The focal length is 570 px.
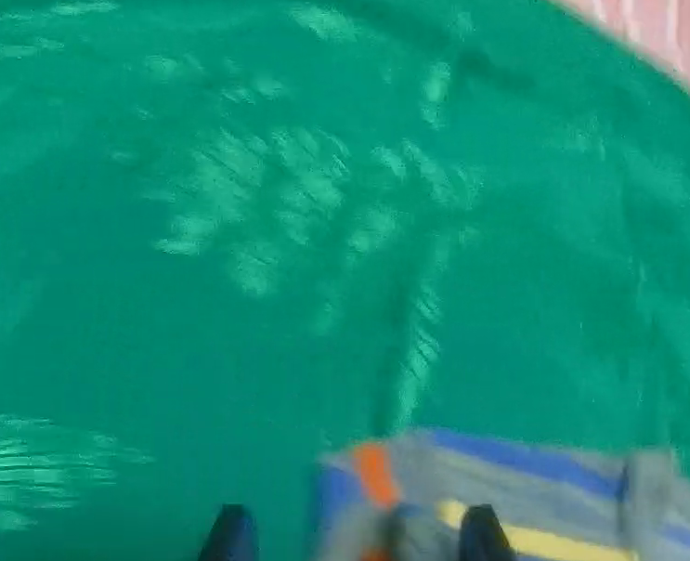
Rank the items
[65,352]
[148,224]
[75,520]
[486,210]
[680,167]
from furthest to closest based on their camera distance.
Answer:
[680,167] → [486,210] → [148,224] → [65,352] → [75,520]

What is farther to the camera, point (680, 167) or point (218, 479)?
point (680, 167)

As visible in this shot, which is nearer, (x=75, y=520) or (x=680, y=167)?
(x=75, y=520)

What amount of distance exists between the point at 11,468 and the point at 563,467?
6.73 inches

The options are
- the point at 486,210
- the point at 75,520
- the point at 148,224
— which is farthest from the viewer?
the point at 486,210

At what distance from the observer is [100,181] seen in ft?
0.653

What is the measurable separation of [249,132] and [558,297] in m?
0.159

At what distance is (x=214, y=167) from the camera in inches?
8.85

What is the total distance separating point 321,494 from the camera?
0.477 ft

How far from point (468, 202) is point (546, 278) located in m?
0.053

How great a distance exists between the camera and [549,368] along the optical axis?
22.2 cm

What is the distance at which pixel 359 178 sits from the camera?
25.4 centimetres

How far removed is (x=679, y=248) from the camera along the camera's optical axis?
35.3cm

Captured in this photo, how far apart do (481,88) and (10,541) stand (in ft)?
1.217

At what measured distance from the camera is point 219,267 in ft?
0.630

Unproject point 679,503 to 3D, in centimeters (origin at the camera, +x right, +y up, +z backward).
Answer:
(13.6, -8.5, -19.1)

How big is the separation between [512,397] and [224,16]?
0.862 ft

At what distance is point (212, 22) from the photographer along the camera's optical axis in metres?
0.301

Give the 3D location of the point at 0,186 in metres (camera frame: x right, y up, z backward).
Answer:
(-0.124, 0.039, -0.181)

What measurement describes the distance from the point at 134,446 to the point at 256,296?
0.068m

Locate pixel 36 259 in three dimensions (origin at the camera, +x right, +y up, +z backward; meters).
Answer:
(-0.099, 0.010, -0.167)

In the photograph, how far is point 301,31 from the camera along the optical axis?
1.077ft

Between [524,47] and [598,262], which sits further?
[524,47]
